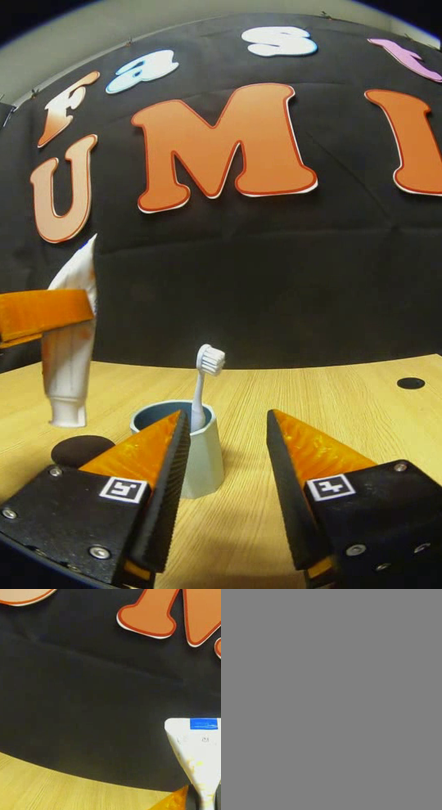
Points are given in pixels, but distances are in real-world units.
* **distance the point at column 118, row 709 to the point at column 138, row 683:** 7.5 cm.
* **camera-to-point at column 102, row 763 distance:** 50.9 cm.
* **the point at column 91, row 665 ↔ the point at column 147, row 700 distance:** 14.5 cm.
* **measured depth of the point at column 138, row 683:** 46.8 cm.
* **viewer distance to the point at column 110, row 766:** 51.0 cm.
